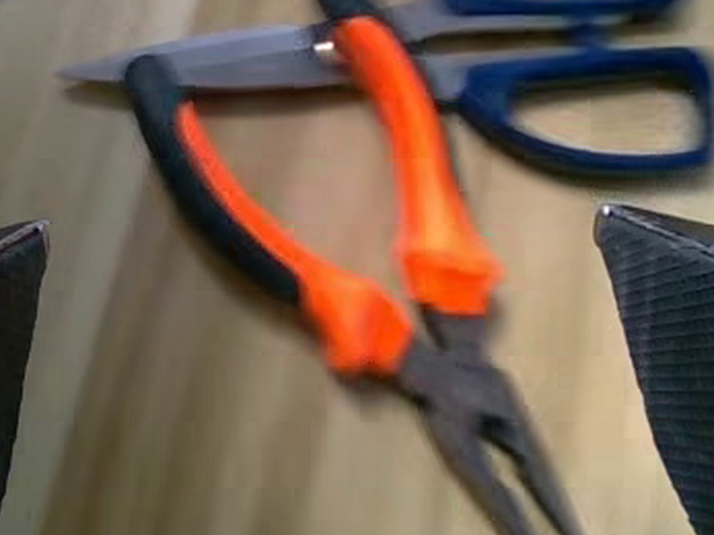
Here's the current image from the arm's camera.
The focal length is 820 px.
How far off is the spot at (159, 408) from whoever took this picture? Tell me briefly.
About 18.3 centimetres.
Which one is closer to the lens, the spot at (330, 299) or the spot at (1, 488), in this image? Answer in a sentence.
The spot at (1, 488) is nearer the lens.
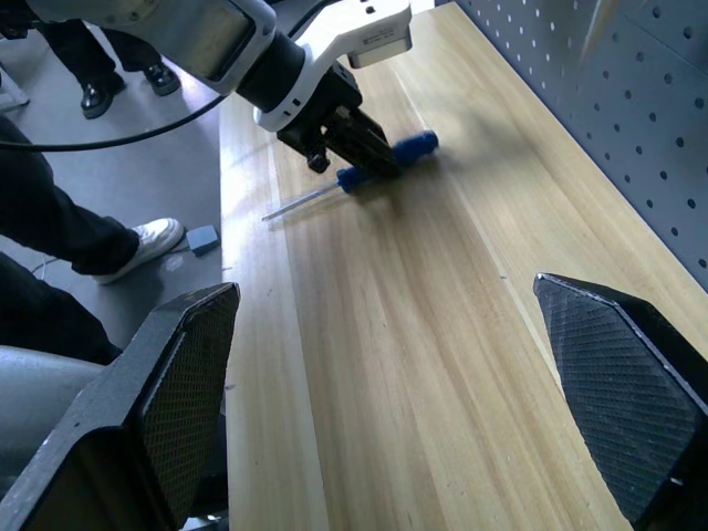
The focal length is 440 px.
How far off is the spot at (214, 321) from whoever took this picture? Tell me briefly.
About 8.6 centimetres.
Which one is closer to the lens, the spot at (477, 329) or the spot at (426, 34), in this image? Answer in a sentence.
The spot at (477, 329) is nearer the lens.
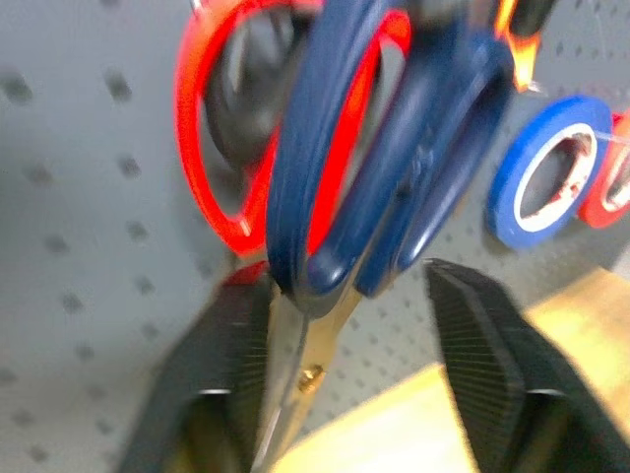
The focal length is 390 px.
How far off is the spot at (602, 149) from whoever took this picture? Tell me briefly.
About 27.5 centimetres.
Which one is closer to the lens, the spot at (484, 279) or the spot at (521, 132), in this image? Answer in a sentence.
The spot at (484, 279) is nearer the lens.
